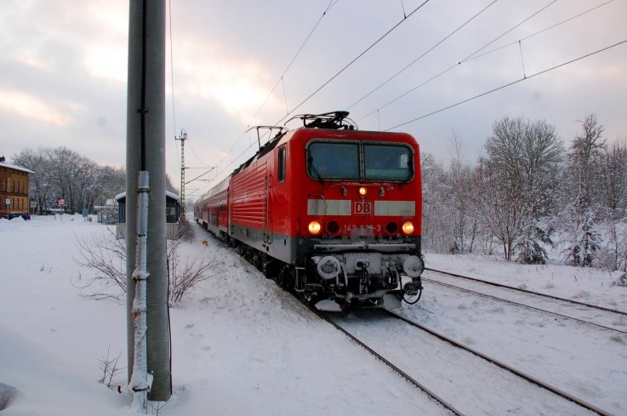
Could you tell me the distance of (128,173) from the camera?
3.24m

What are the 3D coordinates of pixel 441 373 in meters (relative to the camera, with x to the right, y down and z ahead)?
(1.44, 1.86, 4.57)

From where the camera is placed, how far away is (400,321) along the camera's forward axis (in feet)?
21.7

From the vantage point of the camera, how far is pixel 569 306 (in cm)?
772

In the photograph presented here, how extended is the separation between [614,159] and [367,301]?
63.0 ft

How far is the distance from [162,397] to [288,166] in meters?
4.32

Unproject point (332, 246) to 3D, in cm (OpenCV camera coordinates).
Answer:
(30, 63, 666)

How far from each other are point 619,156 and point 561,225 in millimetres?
4561

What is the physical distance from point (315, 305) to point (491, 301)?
145 inches

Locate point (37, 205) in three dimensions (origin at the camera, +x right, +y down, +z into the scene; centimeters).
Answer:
(-5087, -47, 7288)

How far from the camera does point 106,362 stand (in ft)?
12.2

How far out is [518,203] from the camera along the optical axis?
63.4 feet

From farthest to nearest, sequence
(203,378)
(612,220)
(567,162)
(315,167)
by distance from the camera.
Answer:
(567,162), (612,220), (315,167), (203,378)

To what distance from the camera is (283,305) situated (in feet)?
25.1

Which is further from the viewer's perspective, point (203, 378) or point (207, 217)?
point (207, 217)

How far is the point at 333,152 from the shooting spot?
7.02 m

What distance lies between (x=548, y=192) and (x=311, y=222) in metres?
21.3

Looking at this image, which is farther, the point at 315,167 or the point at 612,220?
the point at 612,220

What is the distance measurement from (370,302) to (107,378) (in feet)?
15.5

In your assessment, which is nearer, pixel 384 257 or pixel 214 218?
pixel 384 257

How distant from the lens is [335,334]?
233 inches

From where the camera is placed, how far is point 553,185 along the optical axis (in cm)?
2638

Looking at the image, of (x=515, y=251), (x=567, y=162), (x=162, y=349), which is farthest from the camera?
(x=567, y=162)
